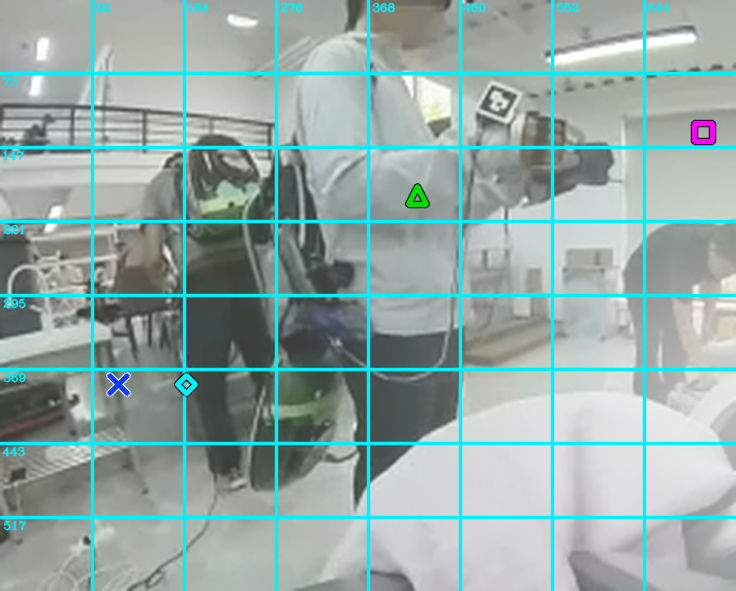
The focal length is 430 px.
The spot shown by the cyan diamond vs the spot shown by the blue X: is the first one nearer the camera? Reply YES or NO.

NO.

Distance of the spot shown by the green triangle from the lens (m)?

It's 0.70 m away.

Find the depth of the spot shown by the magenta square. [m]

The camera is 3.50 m from the spot shown by the magenta square.

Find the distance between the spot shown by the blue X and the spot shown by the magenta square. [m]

Best guess: 5.26 m.

